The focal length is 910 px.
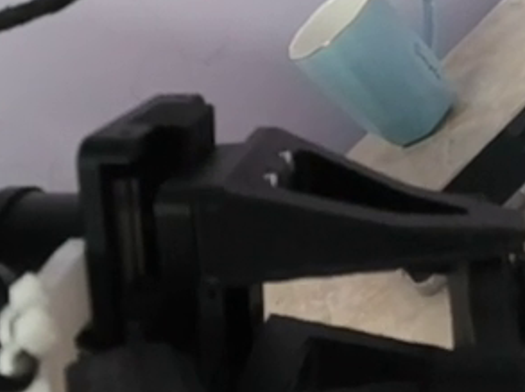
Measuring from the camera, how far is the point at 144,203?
20.6 cm

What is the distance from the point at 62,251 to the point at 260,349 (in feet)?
0.21

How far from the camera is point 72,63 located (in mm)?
743

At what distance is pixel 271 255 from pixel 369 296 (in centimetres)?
39.2

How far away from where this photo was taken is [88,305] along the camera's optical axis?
0.689ft

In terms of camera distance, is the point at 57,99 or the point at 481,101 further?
the point at 57,99

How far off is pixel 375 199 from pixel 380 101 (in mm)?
425

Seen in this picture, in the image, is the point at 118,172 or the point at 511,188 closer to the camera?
the point at 118,172

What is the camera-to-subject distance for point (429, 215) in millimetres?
216

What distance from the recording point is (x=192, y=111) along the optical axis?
24.1 centimetres

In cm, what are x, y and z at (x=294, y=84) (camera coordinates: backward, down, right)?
(-78.8, -9.6, 2.8)

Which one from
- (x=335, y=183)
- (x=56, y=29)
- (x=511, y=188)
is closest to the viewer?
(x=335, y=183)

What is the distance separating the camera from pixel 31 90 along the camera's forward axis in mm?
743

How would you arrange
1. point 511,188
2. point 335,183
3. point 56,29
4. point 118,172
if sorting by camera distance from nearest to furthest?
point 118,172 < point 335,183 < point 511,188 < point 56,29

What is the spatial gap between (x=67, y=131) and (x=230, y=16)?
0.547 feet

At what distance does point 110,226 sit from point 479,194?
38.5 cm

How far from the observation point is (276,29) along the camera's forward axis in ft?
2.52

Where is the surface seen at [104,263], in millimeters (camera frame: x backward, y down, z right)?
(-204, 15, -35)

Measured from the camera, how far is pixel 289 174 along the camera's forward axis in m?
0.23

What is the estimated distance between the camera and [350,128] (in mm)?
809

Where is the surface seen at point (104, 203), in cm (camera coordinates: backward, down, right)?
(-20.0, 0.2, -3.5)

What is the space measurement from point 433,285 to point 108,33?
36.1cm

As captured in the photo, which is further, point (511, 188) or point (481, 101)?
point (481, 101)
